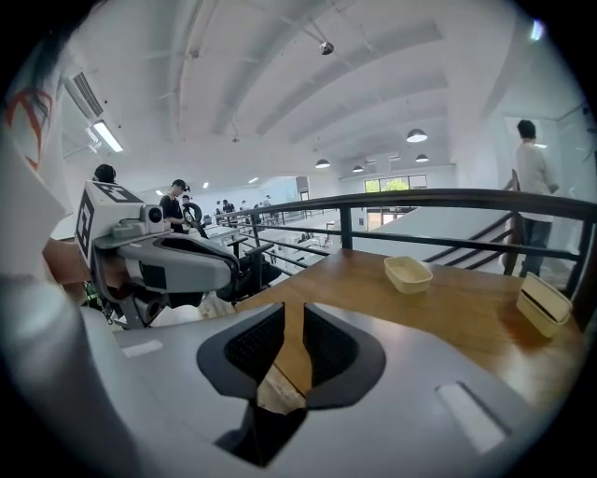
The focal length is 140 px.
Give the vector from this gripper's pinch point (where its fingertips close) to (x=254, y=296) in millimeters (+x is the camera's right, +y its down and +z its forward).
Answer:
(-144, 150, 333)

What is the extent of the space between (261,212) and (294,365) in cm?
152.3

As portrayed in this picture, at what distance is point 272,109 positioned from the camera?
2897 millimetres

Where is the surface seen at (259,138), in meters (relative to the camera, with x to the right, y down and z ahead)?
(-1.397, -3.444, 4.320)

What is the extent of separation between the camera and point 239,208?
528.5 cm

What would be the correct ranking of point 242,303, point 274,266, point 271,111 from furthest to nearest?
point 271,111
point 274,266
point 242,303

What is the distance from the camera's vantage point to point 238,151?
418.2cm

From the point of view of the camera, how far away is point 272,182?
5586 mm

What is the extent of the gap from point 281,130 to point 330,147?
2344 mm

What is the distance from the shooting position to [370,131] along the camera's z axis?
386.0 centimetres

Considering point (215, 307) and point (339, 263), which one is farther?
point (215, 307)

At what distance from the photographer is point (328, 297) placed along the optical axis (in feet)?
1.296

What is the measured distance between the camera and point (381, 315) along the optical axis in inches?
11.41

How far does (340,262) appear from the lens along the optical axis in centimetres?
59.5

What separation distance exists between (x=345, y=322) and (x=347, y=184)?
22.587 ft

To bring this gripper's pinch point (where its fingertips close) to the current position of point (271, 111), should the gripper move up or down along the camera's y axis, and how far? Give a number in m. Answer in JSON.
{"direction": "up", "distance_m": 3.329}

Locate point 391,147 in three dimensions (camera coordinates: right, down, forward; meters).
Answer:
(3.682, -3.557, 4.498)

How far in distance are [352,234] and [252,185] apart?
5.377 metres

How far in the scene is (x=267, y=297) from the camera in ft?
1.408

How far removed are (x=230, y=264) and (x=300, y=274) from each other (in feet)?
1.500

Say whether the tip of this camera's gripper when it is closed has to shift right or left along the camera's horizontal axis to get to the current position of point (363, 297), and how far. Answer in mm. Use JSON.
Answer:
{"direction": "right", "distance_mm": 191}

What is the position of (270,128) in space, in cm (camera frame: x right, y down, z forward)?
(-87.4, -332.6, 370.0)

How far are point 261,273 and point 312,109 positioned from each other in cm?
423.5

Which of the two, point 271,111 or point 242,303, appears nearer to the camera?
point 242,303

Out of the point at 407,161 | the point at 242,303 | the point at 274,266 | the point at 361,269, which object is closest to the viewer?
the point at 242,303

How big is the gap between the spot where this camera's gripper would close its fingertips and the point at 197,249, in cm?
10.7

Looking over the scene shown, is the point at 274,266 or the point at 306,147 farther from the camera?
the point at 306,147
